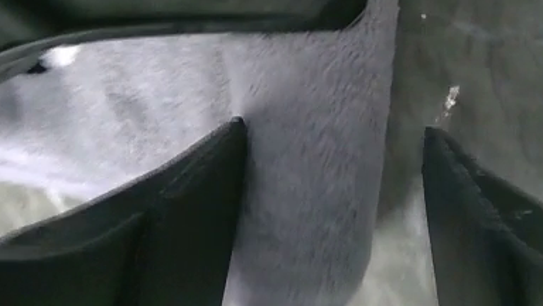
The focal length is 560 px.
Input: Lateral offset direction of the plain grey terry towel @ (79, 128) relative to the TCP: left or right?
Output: Going by the photo, left.
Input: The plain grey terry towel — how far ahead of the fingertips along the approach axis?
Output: 4.2 cm along the approach axis.
